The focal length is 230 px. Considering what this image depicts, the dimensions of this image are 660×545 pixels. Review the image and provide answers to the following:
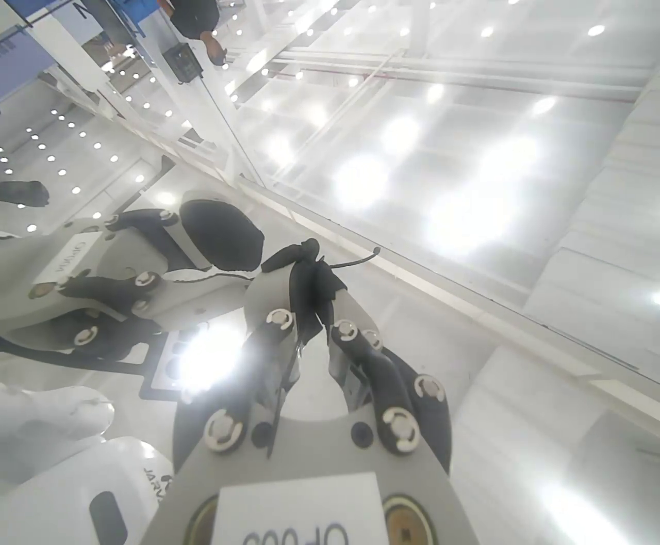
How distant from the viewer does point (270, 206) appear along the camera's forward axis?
7.821 metres

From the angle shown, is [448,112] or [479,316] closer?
[479,316]

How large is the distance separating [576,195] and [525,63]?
409.0 cm

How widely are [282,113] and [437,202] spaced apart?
658.8cm

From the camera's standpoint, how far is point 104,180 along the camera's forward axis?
24.743ft

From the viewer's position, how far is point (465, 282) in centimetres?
533.2

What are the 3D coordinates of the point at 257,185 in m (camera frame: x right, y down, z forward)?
(-2.105, -2.967, 7.995)

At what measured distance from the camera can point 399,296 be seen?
628.7 centimetres

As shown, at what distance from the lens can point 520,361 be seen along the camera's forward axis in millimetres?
5609

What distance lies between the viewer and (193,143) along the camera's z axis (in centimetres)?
791.8

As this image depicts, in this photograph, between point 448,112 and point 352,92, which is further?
point 352,92

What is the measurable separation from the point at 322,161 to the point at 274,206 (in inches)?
89.83

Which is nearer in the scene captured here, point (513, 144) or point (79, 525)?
point (79, 525)

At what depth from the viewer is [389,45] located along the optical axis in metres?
8.064

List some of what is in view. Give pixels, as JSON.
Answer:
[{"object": "tie", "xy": [356, 262]}]

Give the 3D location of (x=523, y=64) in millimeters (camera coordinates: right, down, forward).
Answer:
(5598, -5586, 6238)

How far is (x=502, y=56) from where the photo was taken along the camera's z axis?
665.8 cm

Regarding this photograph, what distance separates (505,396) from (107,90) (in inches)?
601.10
